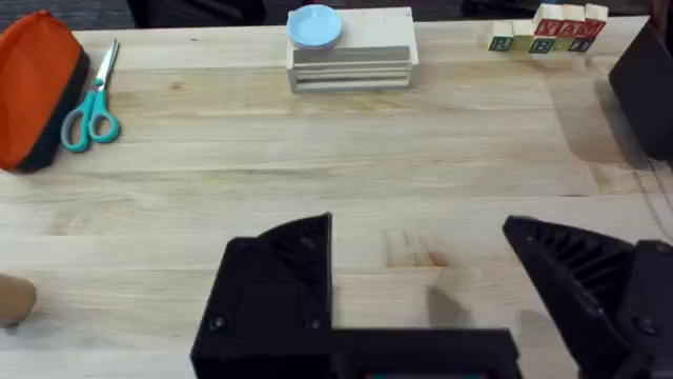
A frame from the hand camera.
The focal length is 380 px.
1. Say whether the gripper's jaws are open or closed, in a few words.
They are open.
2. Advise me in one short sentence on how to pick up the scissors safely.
Grasp the scissors by their handles and keep clear of the blades.
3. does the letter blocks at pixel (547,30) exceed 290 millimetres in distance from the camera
yes
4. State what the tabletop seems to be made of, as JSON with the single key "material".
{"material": "wood"}
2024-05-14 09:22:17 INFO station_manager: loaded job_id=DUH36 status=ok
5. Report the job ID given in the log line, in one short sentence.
The job ID is DUH36.
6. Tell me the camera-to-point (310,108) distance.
567 millimetres
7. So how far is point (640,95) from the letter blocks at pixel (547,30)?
163 millimetres
